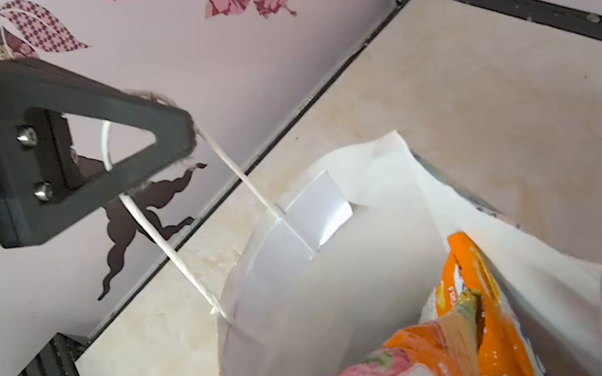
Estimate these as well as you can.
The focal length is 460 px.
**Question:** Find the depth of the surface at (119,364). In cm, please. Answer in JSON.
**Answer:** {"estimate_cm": 57.2}

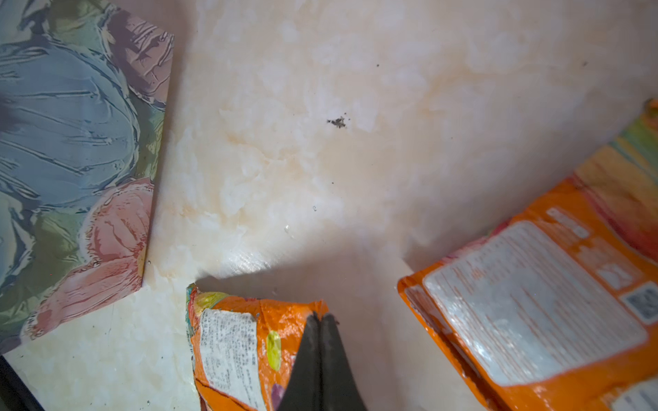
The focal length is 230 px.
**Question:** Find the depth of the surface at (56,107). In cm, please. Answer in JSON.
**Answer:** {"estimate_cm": 11.7}

